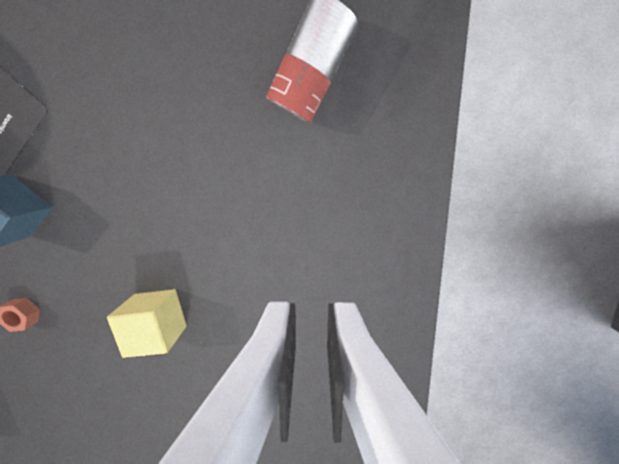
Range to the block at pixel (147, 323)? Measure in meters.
Around 0.174 meters

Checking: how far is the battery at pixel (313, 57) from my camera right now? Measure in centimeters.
Around 13.4 centimeters

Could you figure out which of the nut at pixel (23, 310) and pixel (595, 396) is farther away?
Pixel (595, 396)

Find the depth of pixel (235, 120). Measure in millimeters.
Around 167 millimeters

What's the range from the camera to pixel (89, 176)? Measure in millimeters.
Around 179 millimeters

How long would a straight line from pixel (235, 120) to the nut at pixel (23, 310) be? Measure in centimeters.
Around 19.5 centimeters

